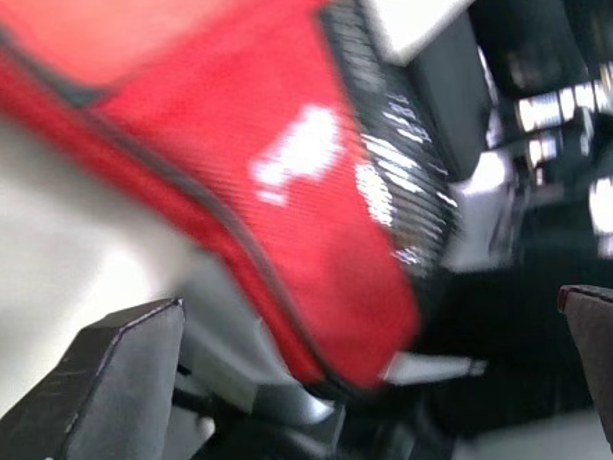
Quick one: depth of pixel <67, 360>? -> I'd estimate 2.9 in.
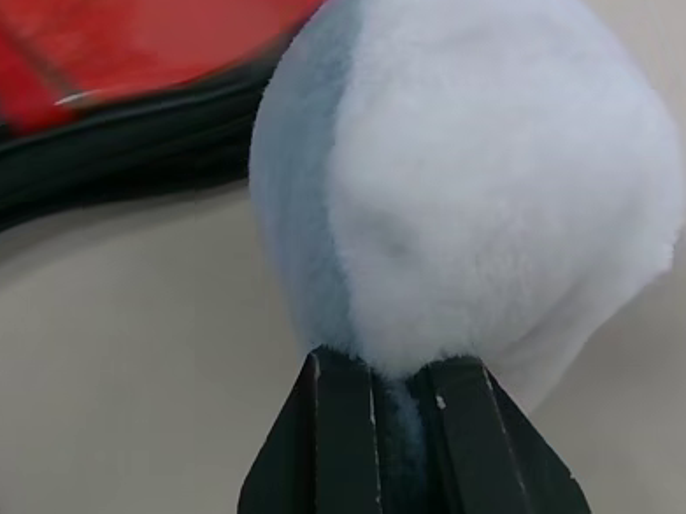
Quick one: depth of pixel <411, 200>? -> I'd estimate 3.1 in.
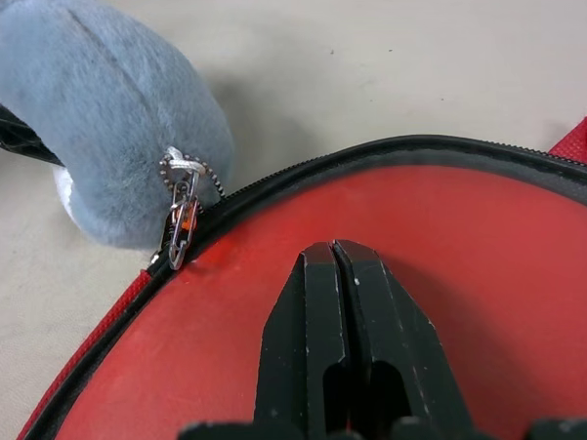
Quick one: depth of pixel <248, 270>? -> I'd estimate 4.4 in.
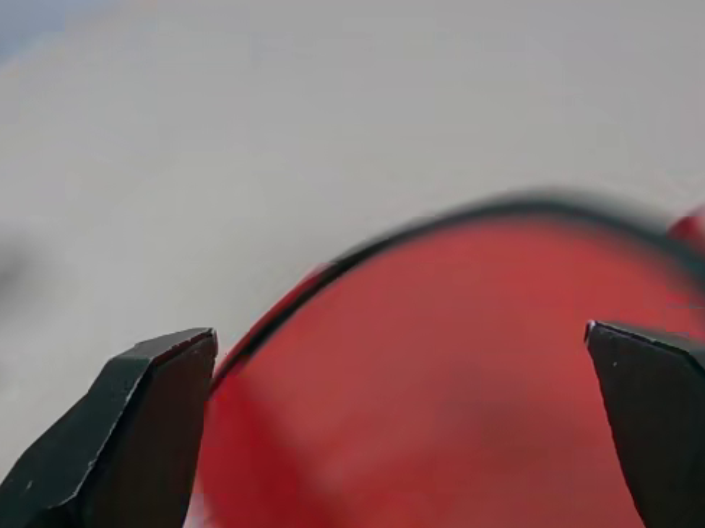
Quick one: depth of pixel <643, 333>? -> I'd estimate 3.5 in.
